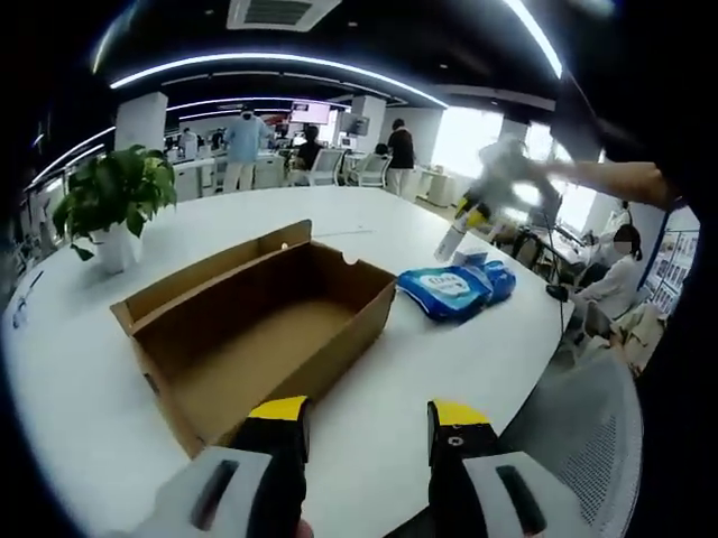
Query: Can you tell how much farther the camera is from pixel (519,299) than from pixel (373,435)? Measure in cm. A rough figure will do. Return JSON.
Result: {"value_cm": 29}
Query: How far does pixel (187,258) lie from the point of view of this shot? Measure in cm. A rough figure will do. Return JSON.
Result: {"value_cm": 41}
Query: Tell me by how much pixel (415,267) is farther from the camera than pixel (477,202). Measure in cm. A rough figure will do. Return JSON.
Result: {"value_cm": 12}
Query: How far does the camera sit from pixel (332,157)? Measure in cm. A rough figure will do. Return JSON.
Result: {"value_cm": 247}
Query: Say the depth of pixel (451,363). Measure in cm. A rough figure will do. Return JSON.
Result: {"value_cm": 31}
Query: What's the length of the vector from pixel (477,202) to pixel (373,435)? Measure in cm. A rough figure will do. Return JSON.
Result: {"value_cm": 44}
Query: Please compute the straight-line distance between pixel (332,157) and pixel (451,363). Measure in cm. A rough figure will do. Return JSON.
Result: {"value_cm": 281}
